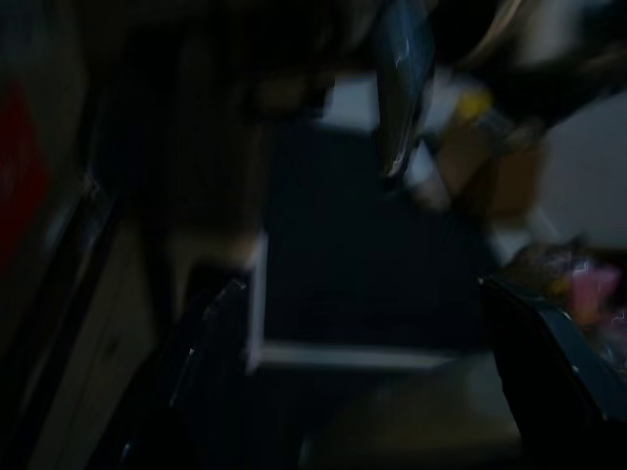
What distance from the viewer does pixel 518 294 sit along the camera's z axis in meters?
0.090

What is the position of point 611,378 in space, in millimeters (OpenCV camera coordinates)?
(51, 24, 68)

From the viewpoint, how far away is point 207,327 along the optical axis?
0.258 ft

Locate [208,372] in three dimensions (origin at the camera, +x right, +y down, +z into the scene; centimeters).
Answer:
(-2.2, 2.6, 7.8)

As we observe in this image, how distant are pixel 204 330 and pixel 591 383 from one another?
0.070 metres

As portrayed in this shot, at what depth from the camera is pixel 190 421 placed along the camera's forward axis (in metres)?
0.069

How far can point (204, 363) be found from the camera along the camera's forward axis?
75 mm

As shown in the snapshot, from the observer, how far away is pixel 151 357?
0.237 feet

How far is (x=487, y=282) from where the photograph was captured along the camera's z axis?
0.108 m

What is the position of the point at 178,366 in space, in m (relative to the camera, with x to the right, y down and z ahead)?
(-0.025, 0.023, 0.070)

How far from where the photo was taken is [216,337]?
0.267ft

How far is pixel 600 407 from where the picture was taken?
0.064 meters

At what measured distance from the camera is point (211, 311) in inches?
3.23
